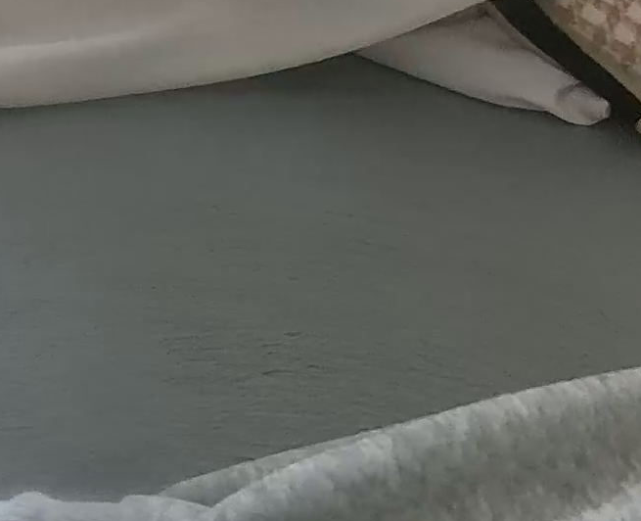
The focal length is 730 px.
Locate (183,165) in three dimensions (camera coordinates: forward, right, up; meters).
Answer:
(0.254, -0.048, 0.035)

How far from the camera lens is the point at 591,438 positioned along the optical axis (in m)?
0.146

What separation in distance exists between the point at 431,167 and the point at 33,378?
155 millimetres

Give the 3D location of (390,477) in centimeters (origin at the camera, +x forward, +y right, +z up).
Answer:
(13.4, 1.4, -4.1)

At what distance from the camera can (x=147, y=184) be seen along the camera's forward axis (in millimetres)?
247

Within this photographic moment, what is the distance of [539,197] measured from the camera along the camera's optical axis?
257 mm

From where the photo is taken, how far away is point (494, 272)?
0.232 m

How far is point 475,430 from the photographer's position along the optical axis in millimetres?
143

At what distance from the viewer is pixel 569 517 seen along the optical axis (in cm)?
13.8

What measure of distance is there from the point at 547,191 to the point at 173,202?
135mm

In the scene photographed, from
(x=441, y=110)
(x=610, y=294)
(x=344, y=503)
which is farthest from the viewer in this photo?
(x=441, y=110)

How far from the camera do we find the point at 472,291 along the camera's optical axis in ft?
0.745

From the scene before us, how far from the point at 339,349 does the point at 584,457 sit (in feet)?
0.280

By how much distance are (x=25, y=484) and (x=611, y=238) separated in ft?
0.686

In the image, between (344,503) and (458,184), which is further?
(458,184)

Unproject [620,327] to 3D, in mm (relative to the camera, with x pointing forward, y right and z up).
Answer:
(222, 99, -18)

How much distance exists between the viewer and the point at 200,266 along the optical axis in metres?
0.226

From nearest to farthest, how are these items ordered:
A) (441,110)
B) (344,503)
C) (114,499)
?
(344,503) < (114,499) < (441,110)

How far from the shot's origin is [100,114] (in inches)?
10.65

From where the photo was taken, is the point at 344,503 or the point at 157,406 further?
the point at 157,406

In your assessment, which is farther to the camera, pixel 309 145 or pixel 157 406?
pixel 309 145

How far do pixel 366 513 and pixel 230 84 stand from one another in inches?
7.86

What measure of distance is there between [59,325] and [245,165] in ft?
0.289
